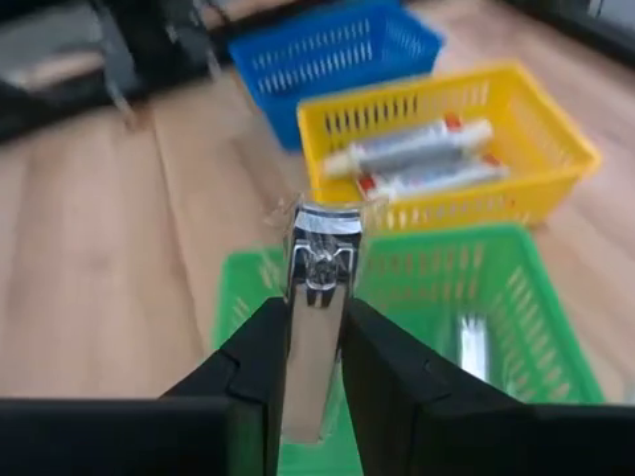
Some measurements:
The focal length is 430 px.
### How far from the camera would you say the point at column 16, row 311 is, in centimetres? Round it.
29 centimetres

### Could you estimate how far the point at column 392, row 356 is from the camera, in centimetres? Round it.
7 centimetres

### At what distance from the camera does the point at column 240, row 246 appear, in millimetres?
304 millimetres

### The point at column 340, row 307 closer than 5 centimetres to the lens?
No

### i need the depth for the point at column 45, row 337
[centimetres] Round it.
27 centimetres

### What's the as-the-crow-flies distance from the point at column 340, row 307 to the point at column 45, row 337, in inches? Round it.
10 inches

